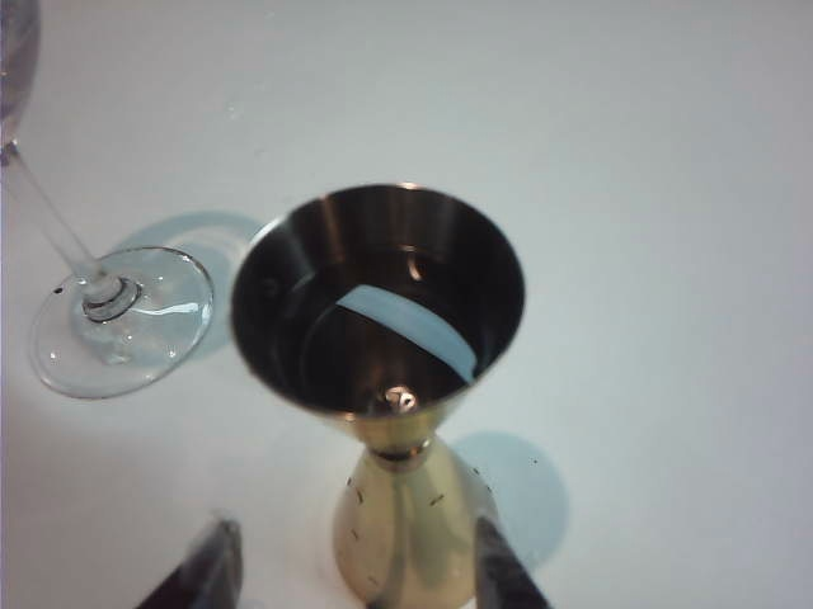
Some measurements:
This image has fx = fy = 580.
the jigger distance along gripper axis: 1.2 in
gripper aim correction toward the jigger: right 0.1 in; up 1.0 in
